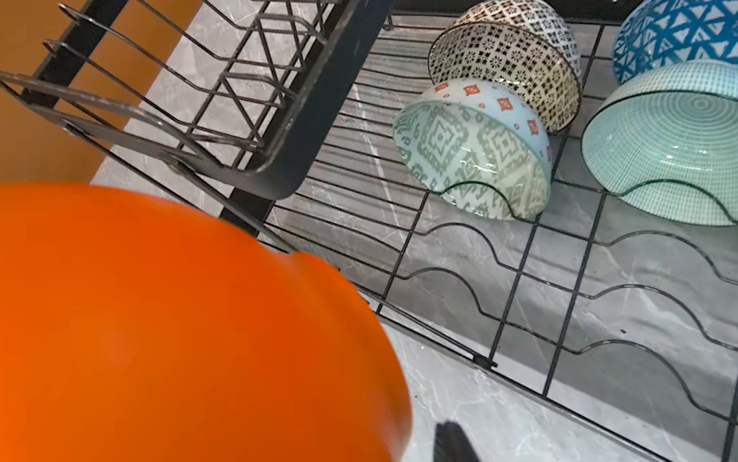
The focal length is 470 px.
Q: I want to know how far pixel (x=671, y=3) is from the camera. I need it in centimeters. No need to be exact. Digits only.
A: 27
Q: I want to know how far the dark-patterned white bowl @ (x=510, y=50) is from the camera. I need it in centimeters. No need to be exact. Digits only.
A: 30
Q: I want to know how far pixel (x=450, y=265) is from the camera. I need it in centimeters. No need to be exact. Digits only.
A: 38
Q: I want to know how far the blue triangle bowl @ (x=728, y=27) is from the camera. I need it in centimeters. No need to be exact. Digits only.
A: 26
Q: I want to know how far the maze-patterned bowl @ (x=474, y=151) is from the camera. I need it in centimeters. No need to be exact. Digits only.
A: 39
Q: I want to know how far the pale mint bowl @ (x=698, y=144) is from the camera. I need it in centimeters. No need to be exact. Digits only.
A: 30
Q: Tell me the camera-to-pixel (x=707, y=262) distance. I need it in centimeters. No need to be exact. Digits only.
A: 31
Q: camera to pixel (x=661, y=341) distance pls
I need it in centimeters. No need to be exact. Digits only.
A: 30
